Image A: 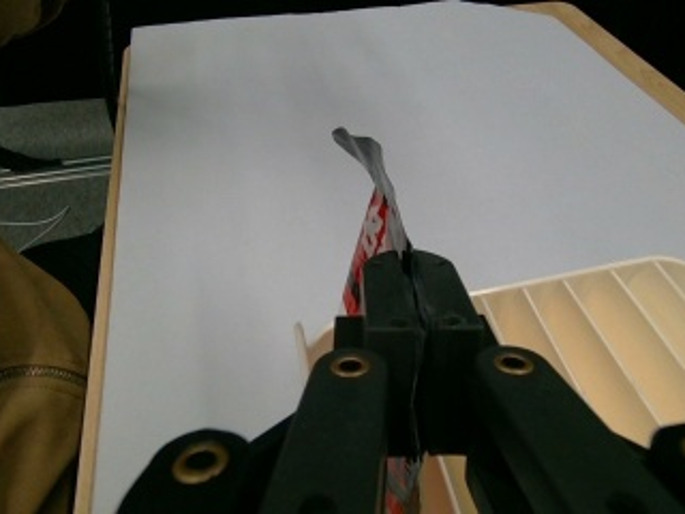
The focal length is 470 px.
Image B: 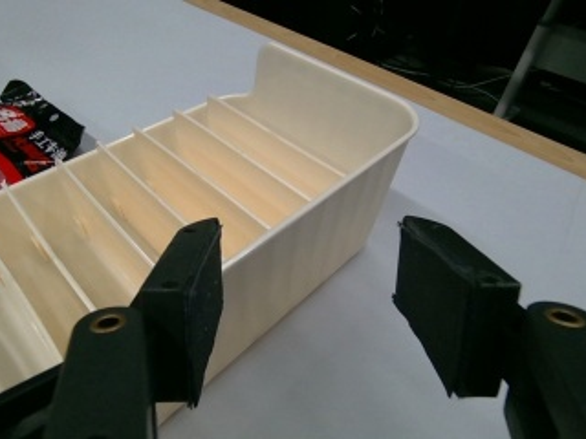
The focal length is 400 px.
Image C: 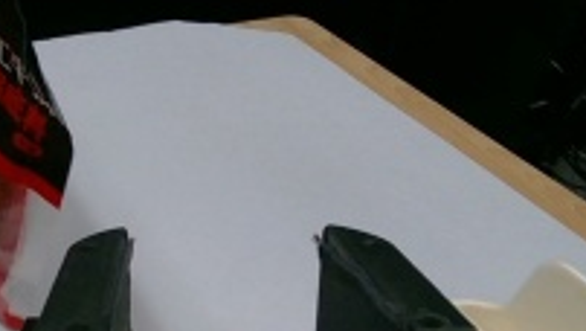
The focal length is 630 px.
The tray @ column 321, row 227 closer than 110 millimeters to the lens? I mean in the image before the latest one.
No.
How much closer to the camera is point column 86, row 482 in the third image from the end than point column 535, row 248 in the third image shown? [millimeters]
237 millimeters.
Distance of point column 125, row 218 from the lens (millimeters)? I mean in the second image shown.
About 237 millimeters.
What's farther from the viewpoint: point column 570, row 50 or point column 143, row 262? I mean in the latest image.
Point column 570, row 50.
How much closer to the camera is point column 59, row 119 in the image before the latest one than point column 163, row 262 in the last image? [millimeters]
76 millimeters.
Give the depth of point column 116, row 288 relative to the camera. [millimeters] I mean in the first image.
About 312 millimeters.
